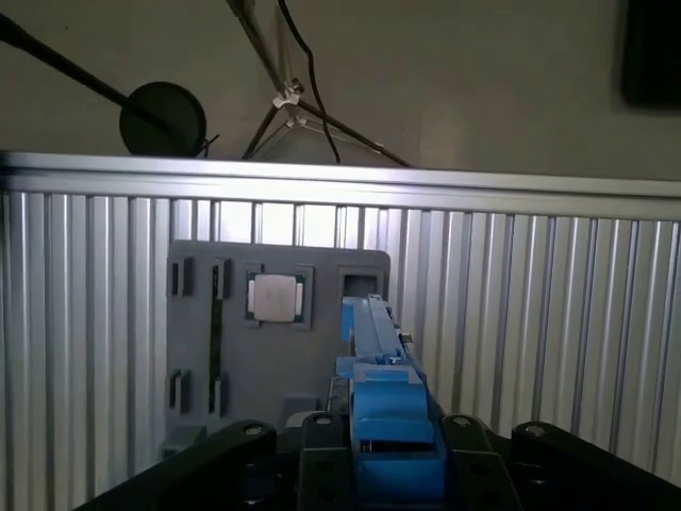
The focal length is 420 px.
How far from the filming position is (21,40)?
2.157 feet

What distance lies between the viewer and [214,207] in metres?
0.396

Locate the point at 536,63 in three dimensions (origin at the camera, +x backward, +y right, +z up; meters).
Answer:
(-1.191, 0.561, 0.565)

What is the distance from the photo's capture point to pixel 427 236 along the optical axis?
0.400 meters

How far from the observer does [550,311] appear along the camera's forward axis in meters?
0.400

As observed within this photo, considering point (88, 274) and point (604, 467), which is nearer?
point (604, 467)

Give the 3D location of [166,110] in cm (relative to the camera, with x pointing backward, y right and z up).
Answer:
(-115.4, -47.9, 41.7)

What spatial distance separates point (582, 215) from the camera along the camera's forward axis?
396 mm

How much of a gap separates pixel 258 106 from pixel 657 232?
1.039 meters

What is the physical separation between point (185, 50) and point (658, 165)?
1393 mm

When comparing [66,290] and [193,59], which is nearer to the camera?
[66,290]

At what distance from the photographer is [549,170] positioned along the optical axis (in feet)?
3.918

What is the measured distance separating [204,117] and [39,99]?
19.03 inches

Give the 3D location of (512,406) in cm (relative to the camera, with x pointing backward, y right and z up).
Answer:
(-40.2, 16.5, -13.9)

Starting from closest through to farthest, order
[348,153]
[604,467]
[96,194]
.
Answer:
[604,467] → [96,194] → [348,153]

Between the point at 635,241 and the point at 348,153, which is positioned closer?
the point at 635,241

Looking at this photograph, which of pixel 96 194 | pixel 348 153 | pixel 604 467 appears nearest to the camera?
pixel 604 467

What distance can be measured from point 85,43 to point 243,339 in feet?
4.060

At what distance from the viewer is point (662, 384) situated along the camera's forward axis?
40.5 cm

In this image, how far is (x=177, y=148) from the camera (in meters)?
1.152

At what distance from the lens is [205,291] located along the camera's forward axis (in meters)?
0.381

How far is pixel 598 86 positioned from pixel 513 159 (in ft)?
1.056

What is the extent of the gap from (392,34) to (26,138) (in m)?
1.088
